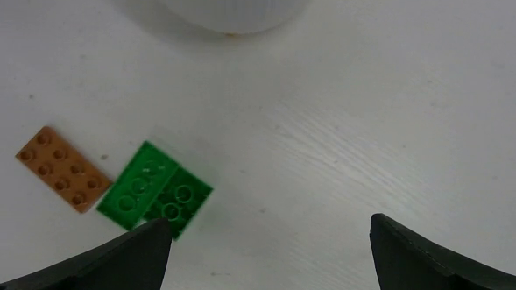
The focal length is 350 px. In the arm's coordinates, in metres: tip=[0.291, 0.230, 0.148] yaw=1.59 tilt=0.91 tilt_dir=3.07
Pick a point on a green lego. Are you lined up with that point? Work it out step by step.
Green lego: pixel (155, 191)
Going straight down, the gripper lands at: (258, 208)
Error right in the picture: about -0.077 m
Error up in the picture: about 0.015 m
Picture right, in the arm's axes = (cos(yaw), sin(yaw)) = (cos(1.59), sin(1.59)) = (-0.019, 1.000)
Picture up, in the arm's axes = (-sin(yaw), cos(yaw)) = (-1.000, -0.019)
Move = error right * picture right + error up * picture up = -0.077 * (-0.019, 1.000) + 0.015 * (-1.000, -0.019) = (-0.014, -0.077) m
Goal = tip + move = (0.291, 0.230) + (-0.014, -0.077) = (0.277, 0.153) m
Length of the move = sqrt((-0.014)^2 + (-0.077)^2) = 0.078 m
Lined up (within 0.02 m)? 0.078 >= 0.02, so no
